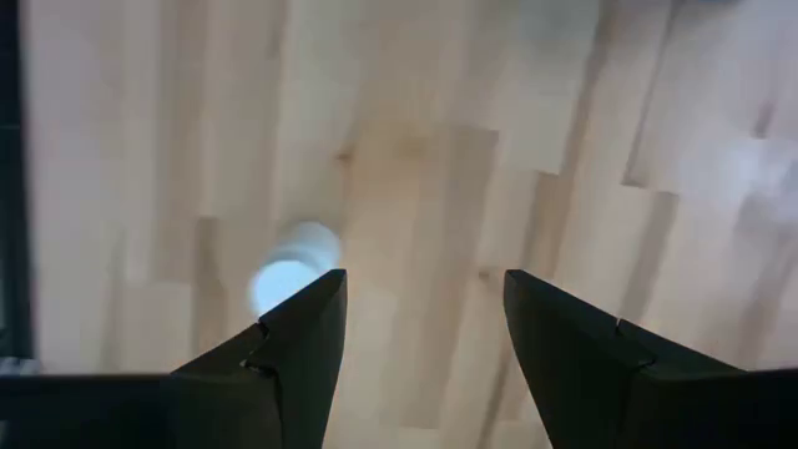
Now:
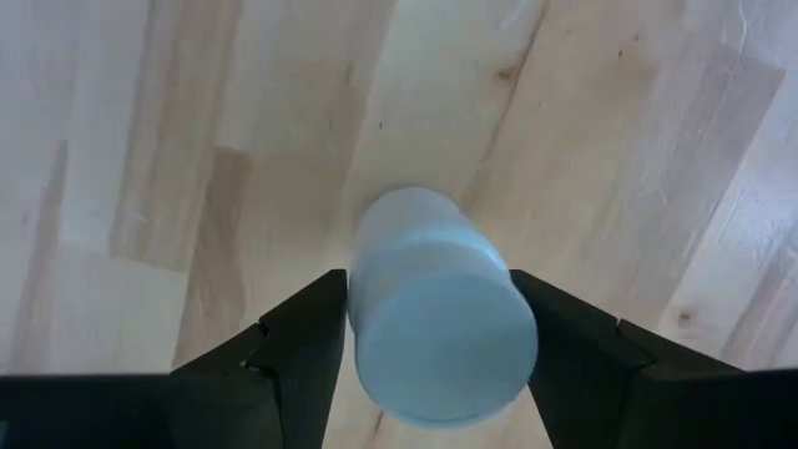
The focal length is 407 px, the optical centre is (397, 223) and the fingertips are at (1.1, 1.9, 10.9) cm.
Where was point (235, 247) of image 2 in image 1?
[216, 268]
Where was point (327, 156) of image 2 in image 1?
[258, 212]
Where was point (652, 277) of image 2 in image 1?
[457, 256]
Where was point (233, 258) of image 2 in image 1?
[215, 275]
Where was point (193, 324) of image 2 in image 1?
[199, 314]
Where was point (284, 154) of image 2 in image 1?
[235, 214]
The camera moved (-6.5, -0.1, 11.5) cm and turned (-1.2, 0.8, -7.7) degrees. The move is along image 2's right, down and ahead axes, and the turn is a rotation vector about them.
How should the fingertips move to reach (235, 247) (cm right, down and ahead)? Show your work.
In image 1: (216, 268)
Lens distortion: small, but the shift is too small to rely on once the turn is undone
Depth by eye ~ 14.2 cm
Right of the camera = (x - centre x) * depth / focal length = (235 - 397) * 14.2 / 407 = -5.7 cm
Down from the camera = (y - centre y) * depth / focal length = (247 - 223) * 14.2 / 407 = 0.8 cm
From the fingertips = (right, down, depth) - fingertips = (-5.7, 0.8, 14.2) - (1.1, 1.9, 10.9) = (-6.8, -1.1, 3.3) cm
Between the fingers? no
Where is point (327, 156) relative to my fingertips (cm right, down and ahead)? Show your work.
In image 1: (258, 212)
Lens distortion: small
Without the rotation = (258, 212) rotated by (1.2, -0.8, 7.7) degrees = (255, 184)
Disparity in x = 255 - 327 = -72 px
Pixels from centre = 255 - 397 = -142 px
Depth = (focal length * move right - pixels from centre * move ahead) / disparity = (407 * (-6.5) - (-142) * 11.5) / (-72) = (-2645.5 - (-1633)) / (-72) = -1012.5 / (-72) = 14.1 cm
Right of the camera = (x - centre x) * depth / focal length = (327 - 397) * 14.1 / 407 = -2.4 cm
Down from the camera = (y - centre y) * depth / focal length = (156 - 223) * 14.1 / 407 = -2.3 cm
From the fingertips = (right, down, depth) - fingertips = (-2.4, -2.3, 14.1) - (1.1, 1.9, 10.9) = (-3.5, -4.2, 3.2) cm
Between the fingers? no
